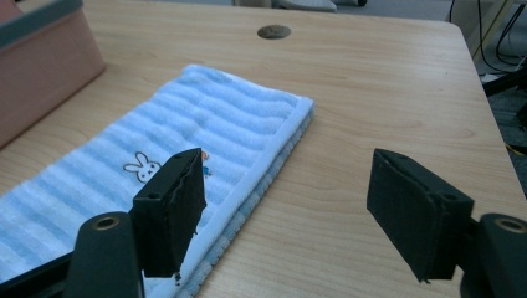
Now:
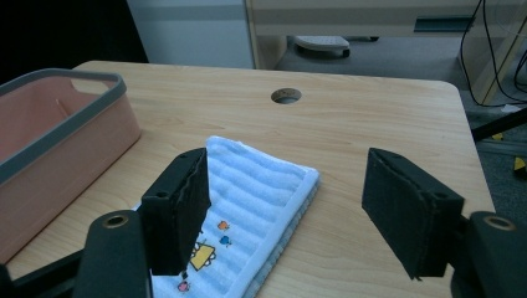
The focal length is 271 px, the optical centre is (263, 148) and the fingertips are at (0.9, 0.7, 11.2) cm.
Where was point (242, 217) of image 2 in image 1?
[224, 147]
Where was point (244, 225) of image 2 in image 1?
[226, 155]
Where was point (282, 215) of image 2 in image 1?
[271, 143]
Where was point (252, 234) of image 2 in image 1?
[236, 163]
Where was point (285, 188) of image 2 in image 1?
[275, 115]
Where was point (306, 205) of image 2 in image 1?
[298, 135]
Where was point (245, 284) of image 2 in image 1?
[228, 216]
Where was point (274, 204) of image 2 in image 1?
[261, 133]
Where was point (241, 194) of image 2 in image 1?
[223, 124]
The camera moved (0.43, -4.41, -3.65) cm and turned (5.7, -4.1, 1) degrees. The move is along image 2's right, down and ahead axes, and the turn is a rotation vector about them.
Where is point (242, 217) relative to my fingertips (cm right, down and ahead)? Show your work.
Match in image 1: (224, 147)
Lens distortion: small
Without the rotation = (224, 147) rotated by (-5.7, 4.1, -1) degrees = (244, 174)
Shift in y = 174 - 217 = -43 px
Pixels from centre = 174 - 148 = 26 px
Depth = (focal length * move down - pixels from centre * move ahead) / shift = (271 * (-4.41) - 26 * (-3.65)) / (-43) = (-1195.11 - (-94.9)) / (-43) = -1100.21 / (-43) = 25.6 cm
Right of the camera = (x - centre x) * depth / focal length = (242 - 263) * 25.6 / 271 = -2.0 cm
Down from the camera = (y - centre y) * depth / focal length = (217 - 148) * 25.6 / 271 = 6.5 cm
From the fingertips = (right, down, depth) - fingertips = (-2.0, 6.5, 25.6) - (0.9, 0.7, 11.2) = (-2.9, 5.8, 14.4) cm
Between the fingers? no
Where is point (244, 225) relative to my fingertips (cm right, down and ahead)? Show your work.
Match in image 1: (226, 155)
Lens distortion: small
Without the rotation = (226, 155) rotated by (-5.7, 4.1, -1) degrees = (246, 182)
Shift in y = 182 - 225 = -43 px
Pixels from centre = 182 - 148 = 34 px
Depth = (focal length * move down - pixels from centre * move ahead) / shift = (271 * (-4.41) - 34 * (-3.65)) / (-43) = (-1195.11 - (-124.1)) / (-43) = -1071.01 / (-43) = 24.9 cm
Right of the camera = (x - centre x) * depth / focal length = (244 - 263) * 24.9 / 271 = -1.7 cm
Down from the camera = (y - centre y) * depth / focal length = (225 - 148) * 24.9 / 271 = 7.1 cm
From the fingertips = (right, down, depth) - fingertips = (-1.7, 7.1, 24.9) - (0.9, 0.7, 11.2) = (-2.6, 6.4, 13.7) cm
Between the fingers? no
